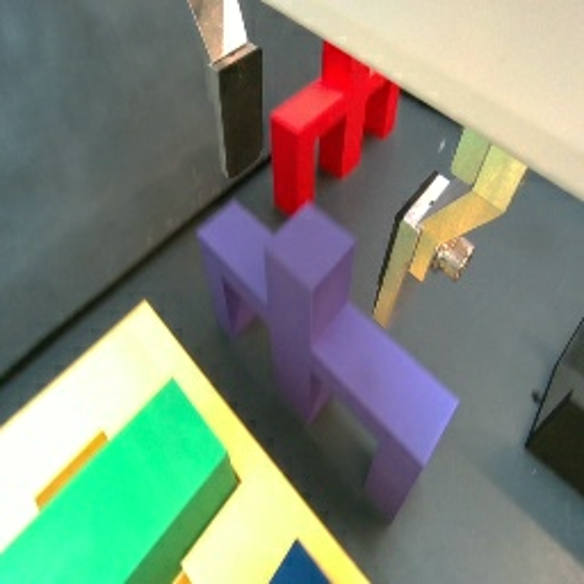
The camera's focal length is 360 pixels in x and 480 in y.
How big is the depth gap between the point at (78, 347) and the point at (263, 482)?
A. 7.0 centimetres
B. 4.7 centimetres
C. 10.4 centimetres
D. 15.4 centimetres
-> C.
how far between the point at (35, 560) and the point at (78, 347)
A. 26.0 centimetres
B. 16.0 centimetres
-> B.
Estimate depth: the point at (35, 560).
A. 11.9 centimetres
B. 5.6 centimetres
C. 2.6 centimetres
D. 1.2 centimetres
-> A.
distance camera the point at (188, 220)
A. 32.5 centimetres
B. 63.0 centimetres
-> A.
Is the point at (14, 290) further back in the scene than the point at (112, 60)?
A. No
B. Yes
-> A.
